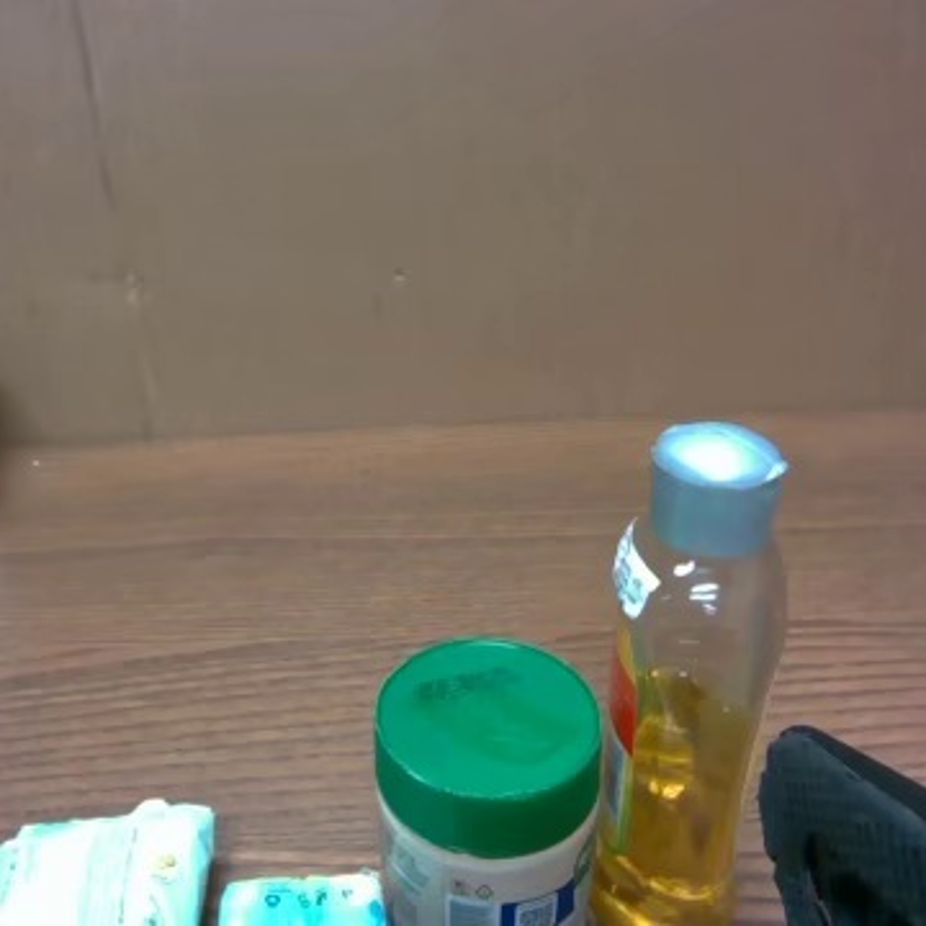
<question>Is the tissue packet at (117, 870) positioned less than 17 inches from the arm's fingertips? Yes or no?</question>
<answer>Yes</answer>
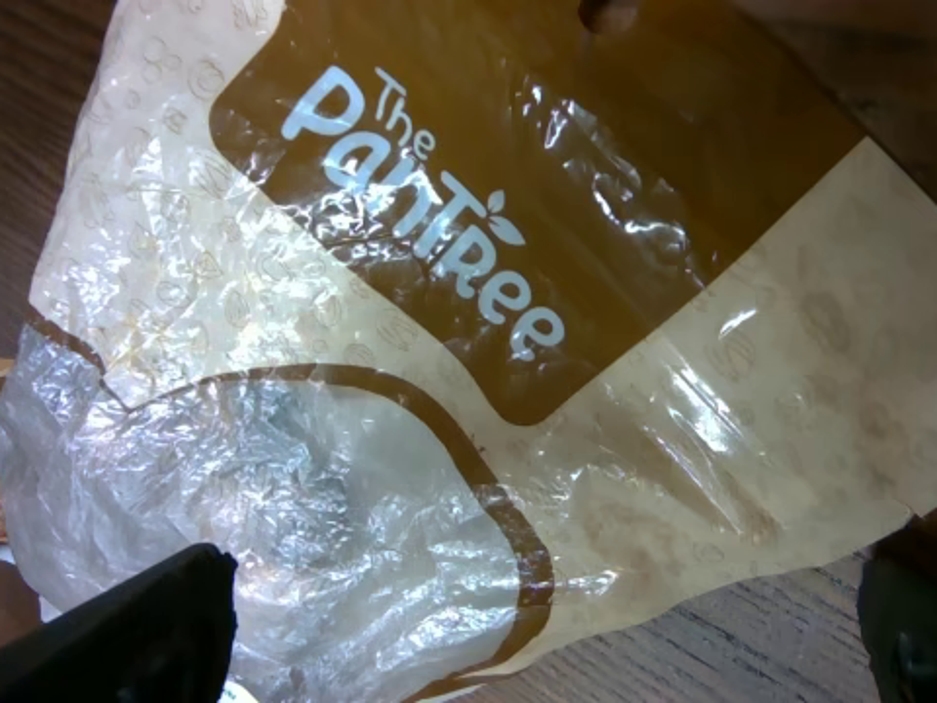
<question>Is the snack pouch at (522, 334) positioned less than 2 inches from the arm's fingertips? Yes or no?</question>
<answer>Yes</answer>
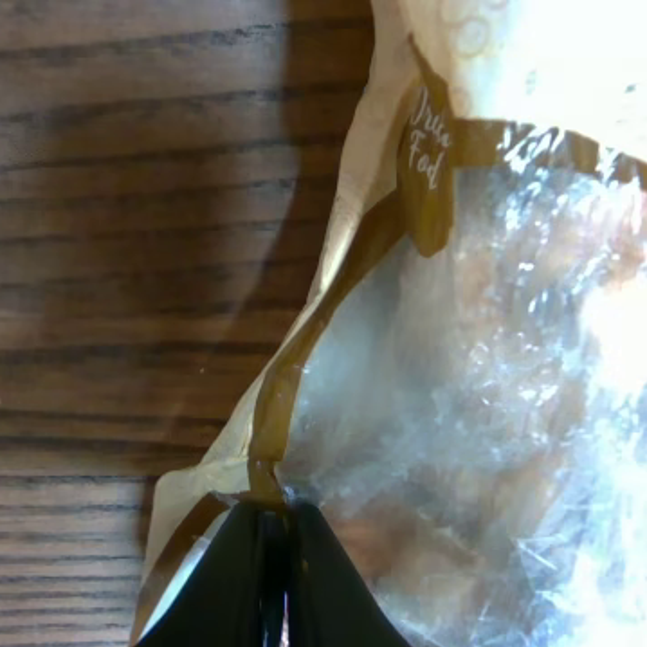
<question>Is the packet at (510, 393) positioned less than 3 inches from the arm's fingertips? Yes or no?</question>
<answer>Yes</answer>
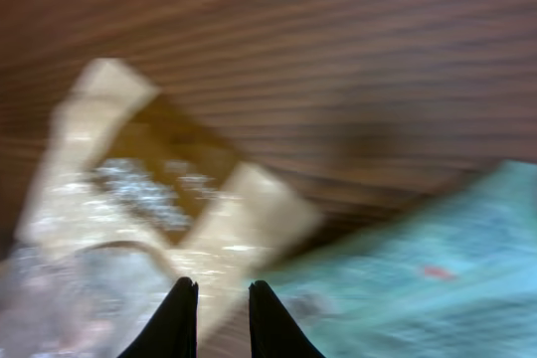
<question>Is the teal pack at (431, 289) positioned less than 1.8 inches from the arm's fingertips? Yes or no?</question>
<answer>No</answer>
